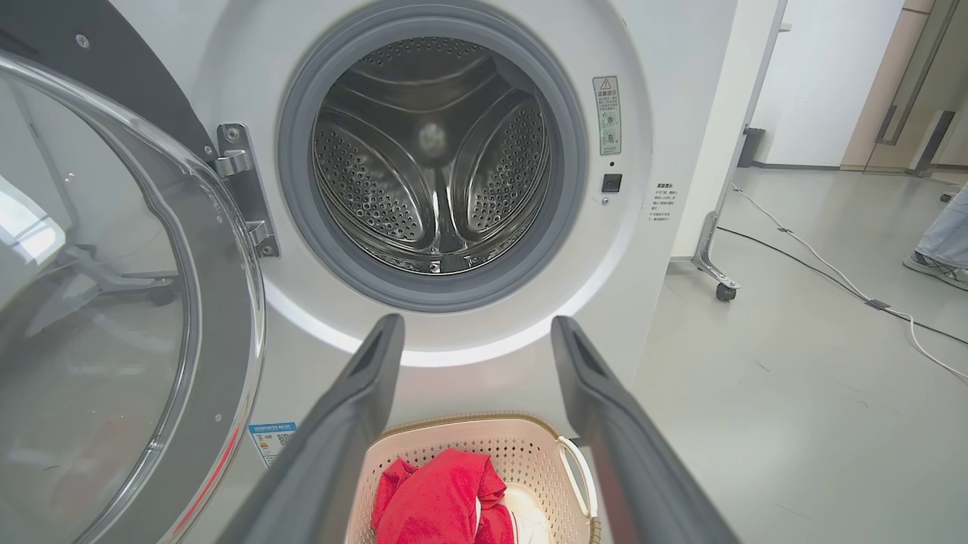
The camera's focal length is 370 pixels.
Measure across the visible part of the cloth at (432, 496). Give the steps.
Real size ~ 16.6 cm
Edge pixels: (376, 496), (503, 496)
Size in pixels = 503 - 376 = 127 px
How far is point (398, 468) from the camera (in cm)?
49.1
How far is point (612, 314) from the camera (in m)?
0.483
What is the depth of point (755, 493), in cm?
63.0
